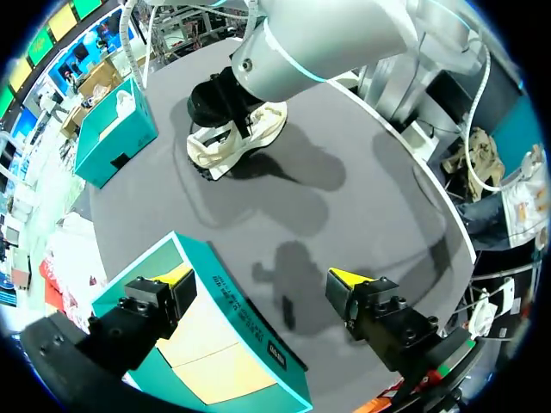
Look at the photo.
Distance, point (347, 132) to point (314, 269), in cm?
37.4
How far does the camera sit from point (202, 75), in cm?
59.3
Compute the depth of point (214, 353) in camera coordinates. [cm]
28.7
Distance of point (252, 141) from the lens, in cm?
41.0
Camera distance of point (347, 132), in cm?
45.1
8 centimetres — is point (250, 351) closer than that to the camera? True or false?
False.
